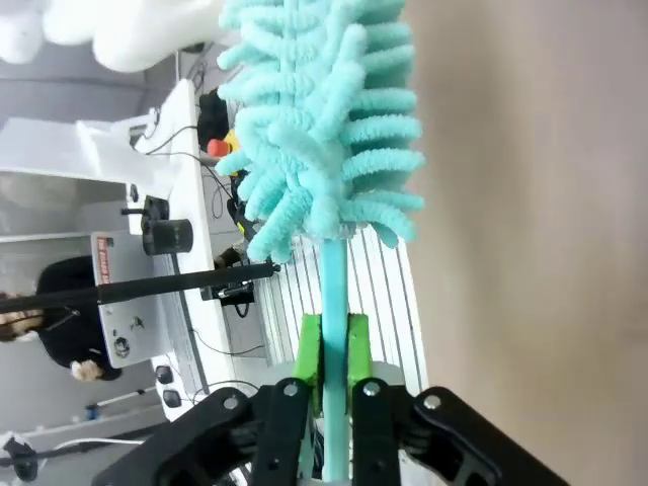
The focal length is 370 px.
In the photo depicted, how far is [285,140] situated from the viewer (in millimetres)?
98

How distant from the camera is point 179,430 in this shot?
0.085 metres

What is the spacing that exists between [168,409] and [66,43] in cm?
103.7

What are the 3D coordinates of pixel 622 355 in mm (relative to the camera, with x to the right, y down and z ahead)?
(238, 84, 213)

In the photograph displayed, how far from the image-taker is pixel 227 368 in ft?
2.444

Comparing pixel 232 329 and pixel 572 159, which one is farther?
pixel 232 329

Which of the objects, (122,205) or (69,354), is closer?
(69,354)

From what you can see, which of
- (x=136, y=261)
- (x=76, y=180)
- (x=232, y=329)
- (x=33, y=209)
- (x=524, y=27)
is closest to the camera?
(x=524, y=27)

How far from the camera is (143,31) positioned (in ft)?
1.236

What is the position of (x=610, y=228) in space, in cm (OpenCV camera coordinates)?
(22.1, -1.7, 22.0)

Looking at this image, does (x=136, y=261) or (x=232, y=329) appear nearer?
(x=232, y=329)

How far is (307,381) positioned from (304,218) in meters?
0.051

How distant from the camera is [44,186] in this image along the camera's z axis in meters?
2.043

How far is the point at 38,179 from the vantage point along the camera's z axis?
6.614ft

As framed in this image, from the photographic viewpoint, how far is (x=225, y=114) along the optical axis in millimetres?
858

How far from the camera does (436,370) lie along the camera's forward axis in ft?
1.123

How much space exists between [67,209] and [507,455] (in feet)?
9.330

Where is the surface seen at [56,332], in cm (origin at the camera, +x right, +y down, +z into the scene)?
(-115.8, 35.7, 125.8)

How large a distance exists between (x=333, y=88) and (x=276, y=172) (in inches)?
1.26

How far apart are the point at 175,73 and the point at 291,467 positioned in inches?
135.08

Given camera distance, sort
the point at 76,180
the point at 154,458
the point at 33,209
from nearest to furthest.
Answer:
the point at 154,458
the point at 33,209
the point at 76,180

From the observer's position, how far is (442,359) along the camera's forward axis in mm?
337

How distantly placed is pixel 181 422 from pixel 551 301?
0.285 meters
